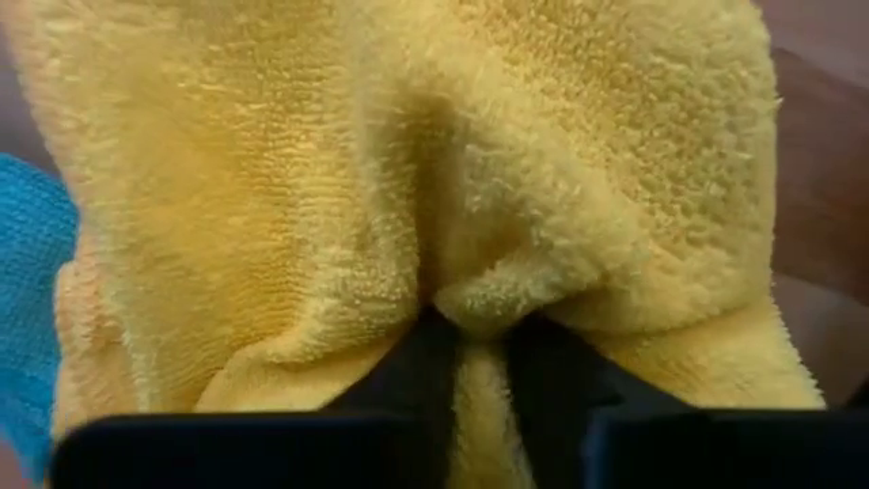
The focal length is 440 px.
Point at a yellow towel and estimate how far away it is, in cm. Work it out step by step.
Location: (409, 177)
Opposite edges: (81, 217), (773, 190)
Apparent size = sqrt((773 - 81)^2 + (217 - 190)^2) = 693 px
Actual size ≈ 13.2 cm
Distance = focal length * actual size / apparent size = 440 * 13.2 / 693 = 8.4 cm
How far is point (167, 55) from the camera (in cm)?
8.2
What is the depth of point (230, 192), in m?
0.089
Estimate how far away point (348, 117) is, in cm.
8.4
